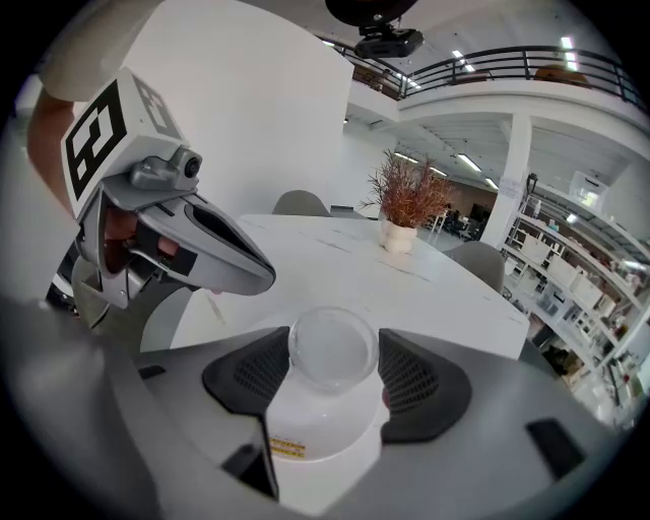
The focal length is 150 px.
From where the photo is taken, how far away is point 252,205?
3.881 ft

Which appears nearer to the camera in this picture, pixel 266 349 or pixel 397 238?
pixel 266 349

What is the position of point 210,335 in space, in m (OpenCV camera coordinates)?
(-0.151, 0.104, 0.154)

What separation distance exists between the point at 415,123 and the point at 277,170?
12.658 feet

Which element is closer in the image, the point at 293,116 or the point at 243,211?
the point at 293,116

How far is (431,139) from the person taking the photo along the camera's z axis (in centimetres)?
309.7

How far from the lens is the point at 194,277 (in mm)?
89

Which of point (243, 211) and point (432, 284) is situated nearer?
point (432, 284)

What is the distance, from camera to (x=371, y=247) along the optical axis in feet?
1.411

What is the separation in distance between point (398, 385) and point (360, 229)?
0.502m

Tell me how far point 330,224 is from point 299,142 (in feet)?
3.205

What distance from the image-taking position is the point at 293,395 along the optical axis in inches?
4.85

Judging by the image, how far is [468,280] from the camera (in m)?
0.362

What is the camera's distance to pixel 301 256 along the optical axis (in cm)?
33.7

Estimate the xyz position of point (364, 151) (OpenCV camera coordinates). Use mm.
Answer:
(945, -2732, 3555)

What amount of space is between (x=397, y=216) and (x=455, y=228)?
5.279 meters

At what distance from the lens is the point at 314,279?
0.922 feet

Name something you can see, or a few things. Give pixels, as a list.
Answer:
- cup (332, 350)
- dish (306, 428)
